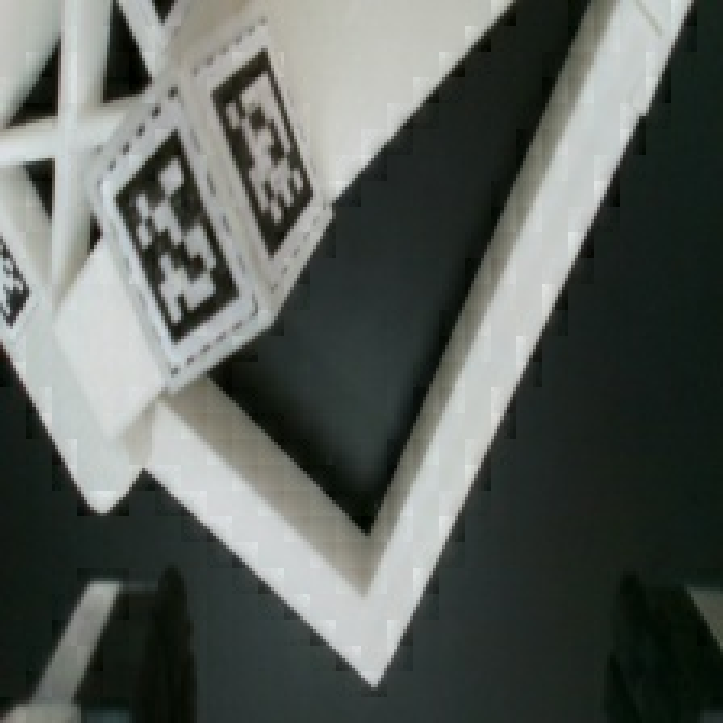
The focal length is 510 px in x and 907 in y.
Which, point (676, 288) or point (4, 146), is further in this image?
point (676, 288)

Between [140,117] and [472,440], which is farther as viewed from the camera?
[472,440]

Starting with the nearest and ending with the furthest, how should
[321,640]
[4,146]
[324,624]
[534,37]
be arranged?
[4,146] → [534,37] → [324,624] → [321,640]

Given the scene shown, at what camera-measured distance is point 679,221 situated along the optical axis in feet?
0.711

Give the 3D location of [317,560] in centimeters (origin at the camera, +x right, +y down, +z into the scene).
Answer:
(-2.1, 5.0, 22.2)

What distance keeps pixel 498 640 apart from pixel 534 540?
0.119ft

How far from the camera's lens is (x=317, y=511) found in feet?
0.779

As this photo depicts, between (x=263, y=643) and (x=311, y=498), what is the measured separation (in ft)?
0.206

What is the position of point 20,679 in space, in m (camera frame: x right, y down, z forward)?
(-0.191, 0.101, 0.281)

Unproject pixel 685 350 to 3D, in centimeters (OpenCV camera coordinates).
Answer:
(14.2, -0.1, 22.7)

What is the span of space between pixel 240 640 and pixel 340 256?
5.08 inches

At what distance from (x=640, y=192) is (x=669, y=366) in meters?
0.048

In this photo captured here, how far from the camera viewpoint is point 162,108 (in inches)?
3.76

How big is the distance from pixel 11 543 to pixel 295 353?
0.536 ft

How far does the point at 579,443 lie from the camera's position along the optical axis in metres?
0.238

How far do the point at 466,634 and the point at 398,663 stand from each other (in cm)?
3.6

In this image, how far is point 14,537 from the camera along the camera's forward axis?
0.865 ft

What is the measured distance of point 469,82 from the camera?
0.687 feet

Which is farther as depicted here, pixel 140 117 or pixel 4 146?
pixel 4 146

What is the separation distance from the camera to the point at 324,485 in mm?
250

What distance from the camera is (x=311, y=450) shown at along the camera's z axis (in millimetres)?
247

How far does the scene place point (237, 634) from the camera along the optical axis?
268 mm

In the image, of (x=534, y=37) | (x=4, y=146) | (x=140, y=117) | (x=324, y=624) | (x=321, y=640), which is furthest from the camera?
(x=321, y=640)
